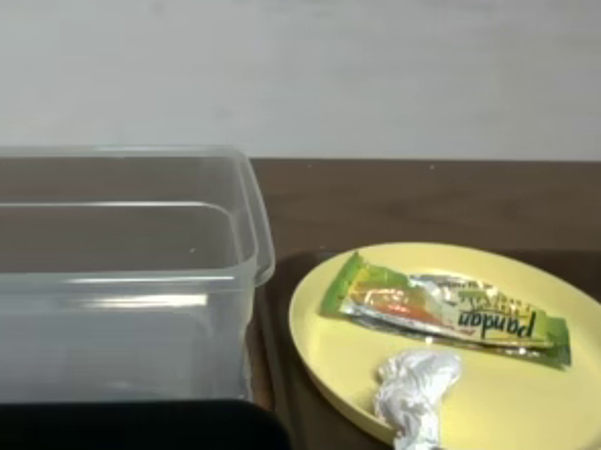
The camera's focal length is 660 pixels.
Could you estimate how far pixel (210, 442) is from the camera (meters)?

0.285m.

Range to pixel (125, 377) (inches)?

11.4in.

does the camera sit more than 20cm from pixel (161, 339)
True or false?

True.

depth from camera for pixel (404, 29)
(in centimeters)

58.6cm.

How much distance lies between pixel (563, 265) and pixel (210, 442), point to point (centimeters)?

30.4cm.

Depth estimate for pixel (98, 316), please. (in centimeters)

25.9cm.

